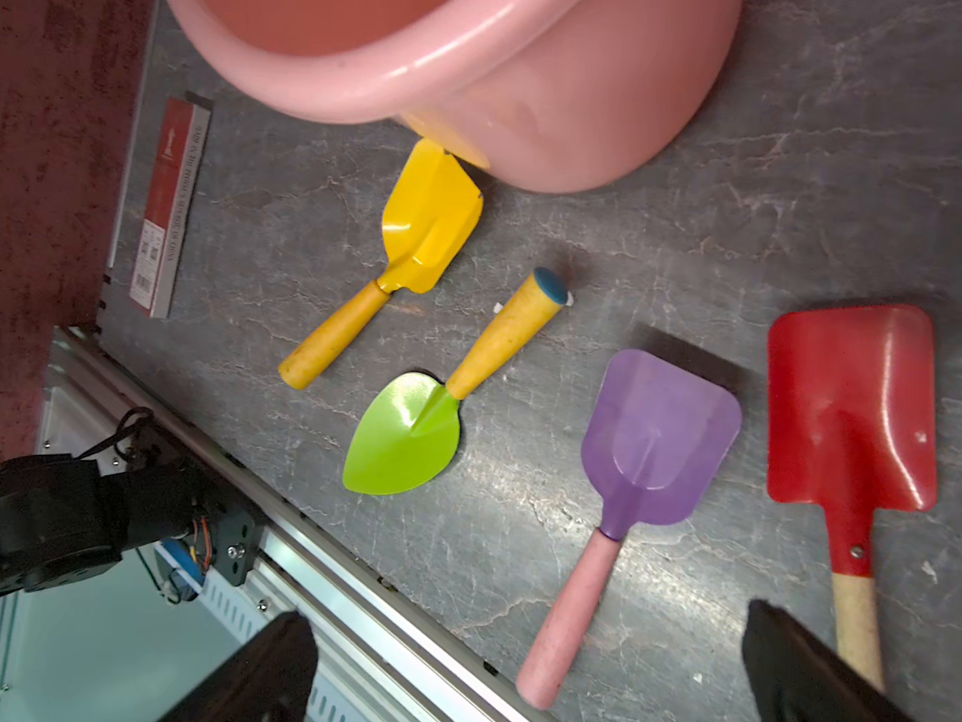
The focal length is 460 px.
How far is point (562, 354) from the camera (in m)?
0.293
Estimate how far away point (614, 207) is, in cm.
27.7
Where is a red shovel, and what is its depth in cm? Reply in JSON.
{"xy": [851, 386], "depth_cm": 22.2}
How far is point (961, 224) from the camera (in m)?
0.211
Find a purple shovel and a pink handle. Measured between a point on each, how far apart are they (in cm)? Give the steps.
Purple shovel: pixel (663, 429), depth ≈ 25.9 cm
Pink handle: pixel (565, 625), depth ≈ 26.7 cm
Gap in the image plane ≈ 11.9 cm
Depth gap = 26.7 − 25.9 = 0.8 cm
Distance = √(gap in the image plane² + depth gap²) = √(11.9² + 0.8²) = 11.9 cm
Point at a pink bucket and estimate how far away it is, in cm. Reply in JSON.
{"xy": [552, 70], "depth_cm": 15.0}
